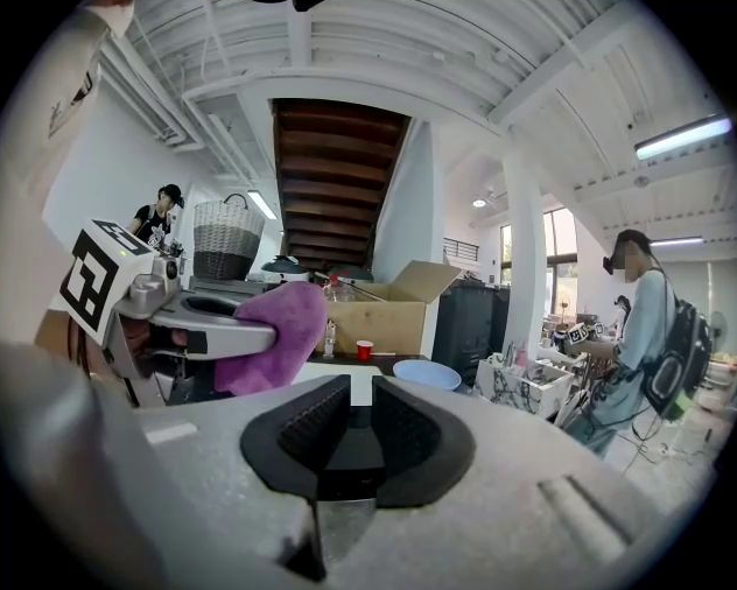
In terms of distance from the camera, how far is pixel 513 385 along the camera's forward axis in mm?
722

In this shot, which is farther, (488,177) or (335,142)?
(488,177)

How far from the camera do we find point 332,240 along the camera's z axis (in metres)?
2.543

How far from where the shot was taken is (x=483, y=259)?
4.063 meters

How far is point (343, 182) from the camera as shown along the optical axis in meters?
1.821

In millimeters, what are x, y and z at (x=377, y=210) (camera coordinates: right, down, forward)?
(114, -1073, 2106)

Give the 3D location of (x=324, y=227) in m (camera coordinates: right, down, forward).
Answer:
(-0.603, -0.929, 2.308)

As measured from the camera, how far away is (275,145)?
1282 mm

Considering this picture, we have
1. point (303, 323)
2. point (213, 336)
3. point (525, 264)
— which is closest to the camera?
point (213, 336)

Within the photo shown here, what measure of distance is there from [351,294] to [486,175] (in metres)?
2.739

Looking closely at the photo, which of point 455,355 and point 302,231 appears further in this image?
point 302,231

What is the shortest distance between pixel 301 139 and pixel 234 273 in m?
1.458

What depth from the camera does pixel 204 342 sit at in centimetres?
9.5

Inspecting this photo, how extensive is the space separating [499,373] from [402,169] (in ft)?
6.923

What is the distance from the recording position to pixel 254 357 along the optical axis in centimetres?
13.5

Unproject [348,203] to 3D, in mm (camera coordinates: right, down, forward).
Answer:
(-255, -1159, 2069)

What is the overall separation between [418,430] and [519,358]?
4.603 ft

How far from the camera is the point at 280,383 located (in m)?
0.150

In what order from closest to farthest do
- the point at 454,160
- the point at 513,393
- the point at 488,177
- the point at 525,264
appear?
1. the point at 513,393
2. the point at 525,264
3. the point at 454,160
4. the point at 488,177

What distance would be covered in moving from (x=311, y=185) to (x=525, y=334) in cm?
256.0

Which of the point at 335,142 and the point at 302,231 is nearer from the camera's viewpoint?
the point at 335,142

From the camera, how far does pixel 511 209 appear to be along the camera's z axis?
4.164 ft

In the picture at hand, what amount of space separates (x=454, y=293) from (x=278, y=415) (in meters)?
1.382
